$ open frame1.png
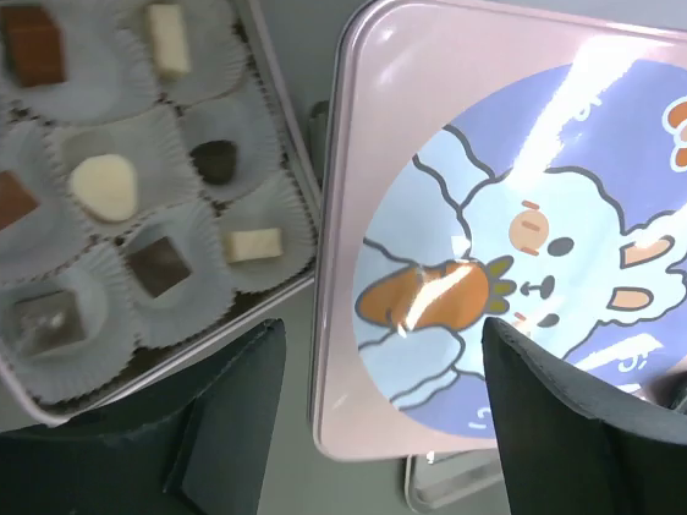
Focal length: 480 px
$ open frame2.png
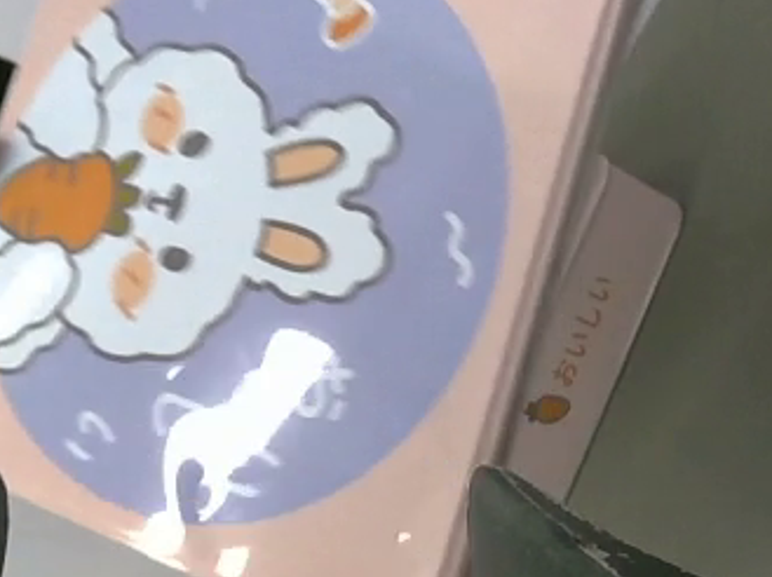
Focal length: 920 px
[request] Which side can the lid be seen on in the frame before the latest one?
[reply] right
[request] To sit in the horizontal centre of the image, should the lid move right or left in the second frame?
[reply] right
